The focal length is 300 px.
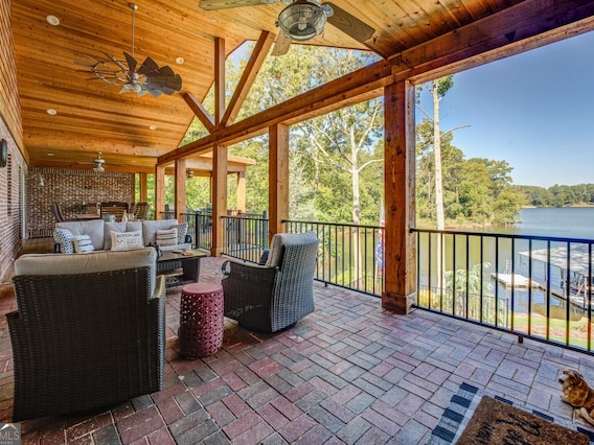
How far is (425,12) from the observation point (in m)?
2.71

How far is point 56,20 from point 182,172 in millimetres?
4277

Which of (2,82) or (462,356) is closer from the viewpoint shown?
(462,356)

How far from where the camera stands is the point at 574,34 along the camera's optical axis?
2.51m

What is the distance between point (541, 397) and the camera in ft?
6.21

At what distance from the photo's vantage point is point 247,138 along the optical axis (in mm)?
5999

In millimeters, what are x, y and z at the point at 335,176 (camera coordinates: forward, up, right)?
(16040, 2494, 2021)

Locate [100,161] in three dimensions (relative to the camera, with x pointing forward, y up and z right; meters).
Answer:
(8.96, 1.87, -5.98)

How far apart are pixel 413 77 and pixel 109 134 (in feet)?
27.8

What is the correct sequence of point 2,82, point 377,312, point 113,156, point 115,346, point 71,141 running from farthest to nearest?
point 113,156 > point 71,141 > point 2,82 > point 377,312 > point 115,346

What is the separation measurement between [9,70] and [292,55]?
35.7 ft

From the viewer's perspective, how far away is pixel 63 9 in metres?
5.16

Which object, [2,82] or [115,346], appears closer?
[115,346]

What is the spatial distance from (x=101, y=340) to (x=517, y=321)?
1115 cm

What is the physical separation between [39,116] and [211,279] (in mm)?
6537

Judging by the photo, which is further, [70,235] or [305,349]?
[70,235]

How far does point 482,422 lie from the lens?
4.87 ft

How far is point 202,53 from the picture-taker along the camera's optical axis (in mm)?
6917

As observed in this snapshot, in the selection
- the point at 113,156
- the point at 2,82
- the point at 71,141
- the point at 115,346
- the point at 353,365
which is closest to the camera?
the point at 115,346

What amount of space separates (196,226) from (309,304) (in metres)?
5.67

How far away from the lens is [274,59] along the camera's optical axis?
14067 mm

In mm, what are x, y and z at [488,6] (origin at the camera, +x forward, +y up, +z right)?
(2612, 1856, 1645)

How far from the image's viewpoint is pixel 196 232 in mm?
7841
